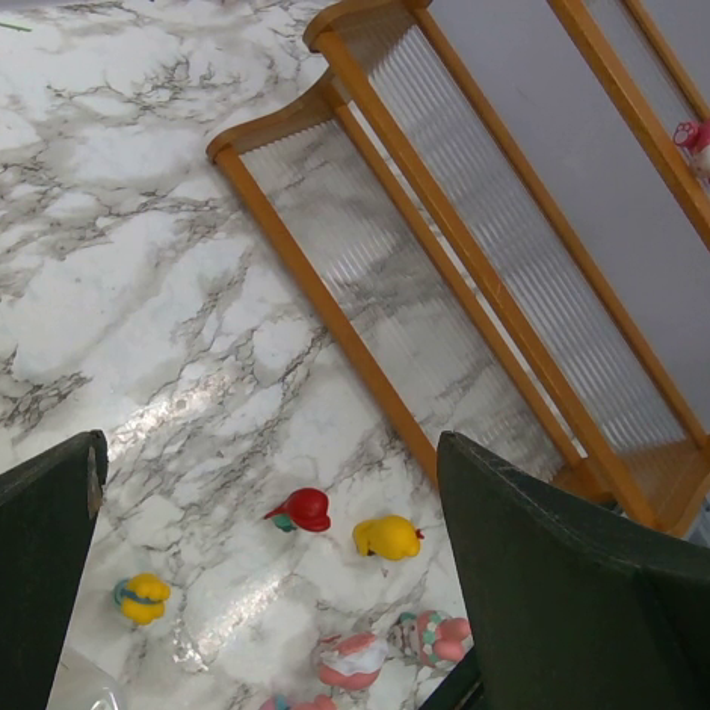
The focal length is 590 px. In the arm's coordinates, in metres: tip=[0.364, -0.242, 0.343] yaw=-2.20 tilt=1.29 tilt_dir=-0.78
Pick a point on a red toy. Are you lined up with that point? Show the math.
Red toy: pixel (305, 506)
Going straight down, the gripper lands at: (76, 545)
Offset right in the picture ≈ 0.159 m
Offset up in the picture ≈ 0.031 m
Picture right, in the arm's axes = (cos(yaw), sin(yaw)) = (cos(-2.20), sin(-2.20)) = (-0.589, -0.808)
Picture up, in the arm's axes = (-sin(yaw), cos(yaw)) = (0.808, -0.589)
Move = offset right · picture right + offset up · picture up = 0.159 · (-0.589, -0.808) + 0.031 · (0.808, -0.589) = (-0.069, -0.147) m
Goal = tip + move = (0.364, -0.242) + (-0.069, -0.147) = (0.295, -0.389) m
Distance to move = √((-0.069)² + (-0.147)²) = 0.162 m
Lined up (within 0.02 m)? 0.162 ≥ 0.02, so no
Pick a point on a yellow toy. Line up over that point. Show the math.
Yellow toy: pixel (388, 537)
Going straight down, the gripper lands at: (76, 545)
Offset right in the picture ≈ 0.236 m
Offset up in the picture ≈ 0.011 m
Picture right, in the arm's axes = (cos(yaw), sin(yaw)) = (cos(-2.20), sin(-2.20)) = (-0.589, -0.808)
Picture up, in the arm's axes = (-sin(yaw), cos(yaw)) = (0.808, -0.589)
Move = offset right · picture right + offset up · picture up = 0.236 · (-0.589, -0.808) + 0.011 · (0.808, -0.589) = (-0.130, -0.197) m
Goal = tip + move = (0.364, -0.242) + (-0.130, -0.197) = (0.234, -0.439) m
Distance to move = √((-0.130)² + (-0.197)²) = 0.236 m
Lined up already (within 0.02 m)? 0.236 ≥ 0.02, so no
